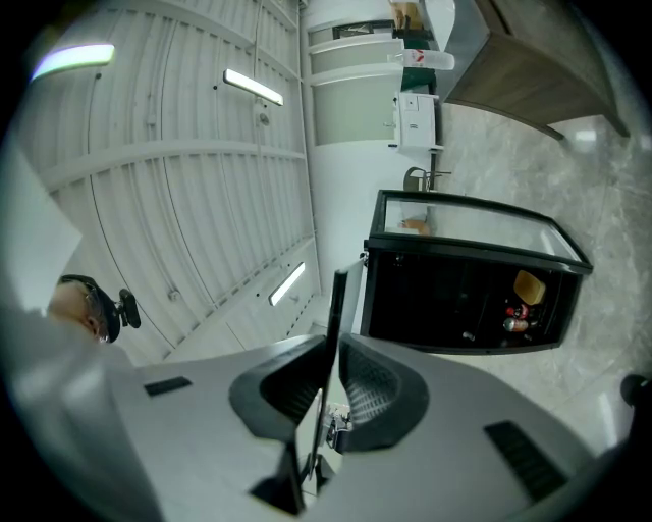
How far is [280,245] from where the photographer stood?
9.036 ft

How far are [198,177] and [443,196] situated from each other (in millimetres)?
2066

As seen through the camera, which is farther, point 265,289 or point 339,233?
point 339,233

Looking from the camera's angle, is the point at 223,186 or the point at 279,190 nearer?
the point at 223,186

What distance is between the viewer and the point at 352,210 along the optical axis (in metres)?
3.13

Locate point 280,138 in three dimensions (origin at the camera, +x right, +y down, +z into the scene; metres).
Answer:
(-0.912, -2.204, 2.258)

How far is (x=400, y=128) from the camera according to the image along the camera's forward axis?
1.88 meters

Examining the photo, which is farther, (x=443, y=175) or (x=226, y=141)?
(x=443, y=175)

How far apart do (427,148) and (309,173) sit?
235.4 centimetres

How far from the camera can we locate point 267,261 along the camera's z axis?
2.46m

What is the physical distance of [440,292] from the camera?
0.55 m

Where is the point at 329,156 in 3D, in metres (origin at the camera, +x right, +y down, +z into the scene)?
(-0.040, -2.137, 2.796)

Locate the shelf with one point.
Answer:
(338,295)

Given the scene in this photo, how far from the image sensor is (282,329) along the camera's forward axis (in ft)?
10.03

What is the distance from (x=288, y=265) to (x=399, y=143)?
2997 mm

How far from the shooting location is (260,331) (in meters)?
2.39

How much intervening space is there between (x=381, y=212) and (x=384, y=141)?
113.85 inches

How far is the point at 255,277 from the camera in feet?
7.18
